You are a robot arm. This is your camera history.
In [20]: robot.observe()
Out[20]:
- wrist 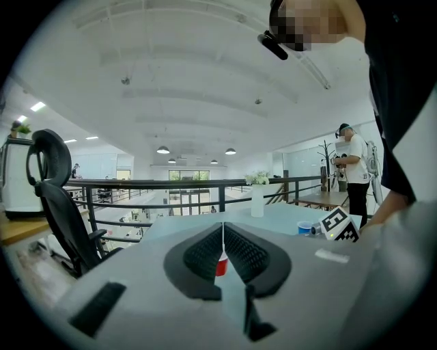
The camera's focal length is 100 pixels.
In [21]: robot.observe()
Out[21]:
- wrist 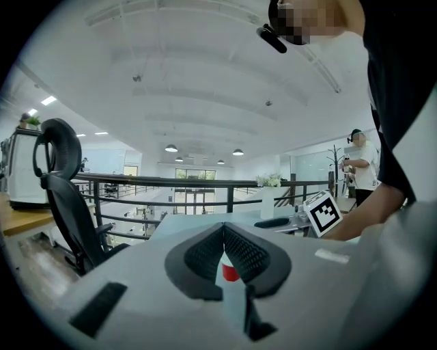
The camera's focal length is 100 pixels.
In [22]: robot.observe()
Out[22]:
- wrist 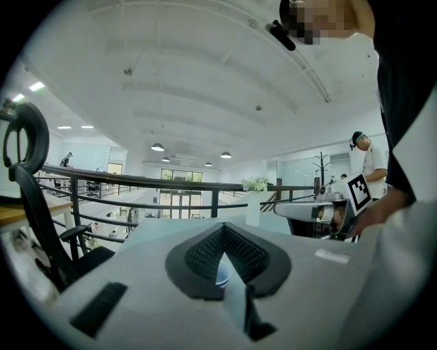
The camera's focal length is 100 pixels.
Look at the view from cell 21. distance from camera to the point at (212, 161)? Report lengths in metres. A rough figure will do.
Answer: 6.7 meters.
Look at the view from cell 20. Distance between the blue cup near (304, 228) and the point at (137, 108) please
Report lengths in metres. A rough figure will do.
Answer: 5.0 meters.
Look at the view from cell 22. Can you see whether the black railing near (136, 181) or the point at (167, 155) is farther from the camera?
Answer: The point at (167, 155).
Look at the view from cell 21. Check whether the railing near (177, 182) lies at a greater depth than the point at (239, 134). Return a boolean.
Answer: False
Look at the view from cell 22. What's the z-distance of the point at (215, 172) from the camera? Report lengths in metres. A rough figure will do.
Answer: 6.8 meters.
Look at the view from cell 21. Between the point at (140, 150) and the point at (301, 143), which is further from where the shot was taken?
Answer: The point at (140, 150).
